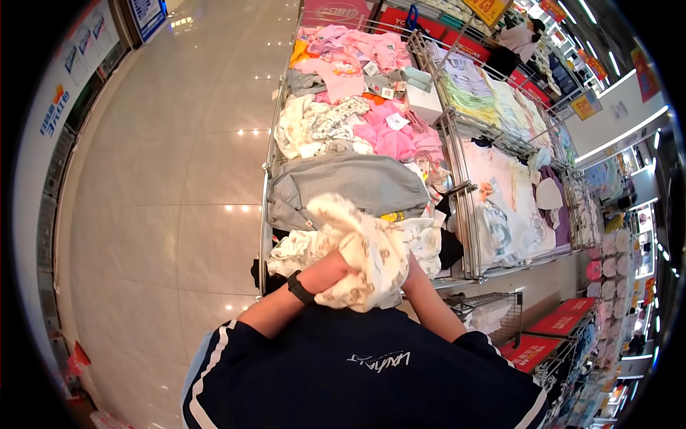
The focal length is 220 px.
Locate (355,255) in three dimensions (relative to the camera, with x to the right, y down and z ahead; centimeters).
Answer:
(0.6, 5.0, 29.7)

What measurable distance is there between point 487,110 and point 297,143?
42.47 inches

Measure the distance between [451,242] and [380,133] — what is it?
50.3 centimetres

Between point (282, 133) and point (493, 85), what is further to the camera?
point (493, 85)

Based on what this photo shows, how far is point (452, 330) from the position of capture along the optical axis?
369 millimetres

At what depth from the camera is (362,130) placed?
27.74 inches

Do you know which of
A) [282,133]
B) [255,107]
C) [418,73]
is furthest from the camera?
[255,107]

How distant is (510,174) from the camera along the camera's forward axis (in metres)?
1.035

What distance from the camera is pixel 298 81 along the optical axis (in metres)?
0.776

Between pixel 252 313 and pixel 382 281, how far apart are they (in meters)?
0.236

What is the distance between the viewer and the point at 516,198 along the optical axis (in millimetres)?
1025

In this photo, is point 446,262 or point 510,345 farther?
point 510,345

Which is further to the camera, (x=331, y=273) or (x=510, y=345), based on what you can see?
(x=510, y=345)

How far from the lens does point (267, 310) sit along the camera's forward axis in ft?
1.099

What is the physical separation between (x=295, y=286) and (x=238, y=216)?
1.196 metres

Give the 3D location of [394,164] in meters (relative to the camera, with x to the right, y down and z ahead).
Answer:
(0.139, -0.175, 0.686)

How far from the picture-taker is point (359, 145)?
2.367 feet

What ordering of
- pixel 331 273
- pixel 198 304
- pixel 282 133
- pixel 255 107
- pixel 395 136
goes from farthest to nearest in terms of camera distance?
pixel 255 107
pixel 198 304
pixel 395 136
pixel 282 133
pixel 331 273

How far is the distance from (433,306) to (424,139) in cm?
70.6

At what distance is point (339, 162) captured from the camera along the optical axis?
0.649m

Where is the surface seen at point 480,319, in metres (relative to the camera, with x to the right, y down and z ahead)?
(0.778, 0.607, 1.047)

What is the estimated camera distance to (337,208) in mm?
311

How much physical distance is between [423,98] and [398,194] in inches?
20.61
